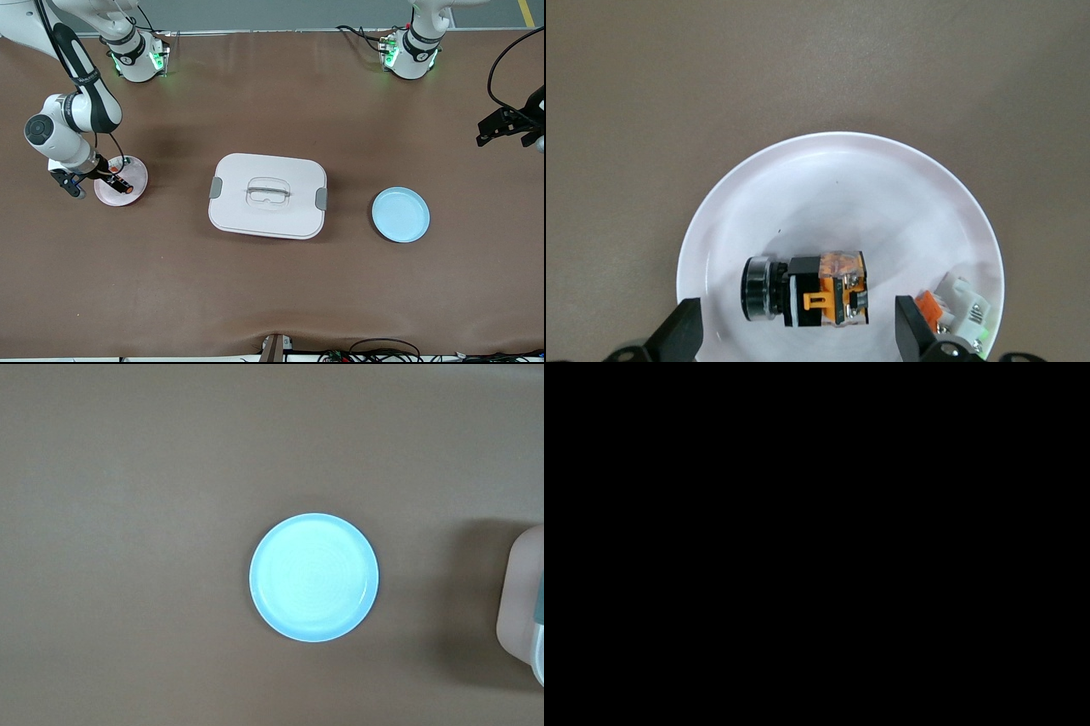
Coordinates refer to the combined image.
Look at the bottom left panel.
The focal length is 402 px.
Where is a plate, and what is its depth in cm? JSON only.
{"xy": [314, 577], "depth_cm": 59.1}
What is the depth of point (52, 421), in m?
0.557
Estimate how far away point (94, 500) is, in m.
0.573
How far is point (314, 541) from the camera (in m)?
0.584
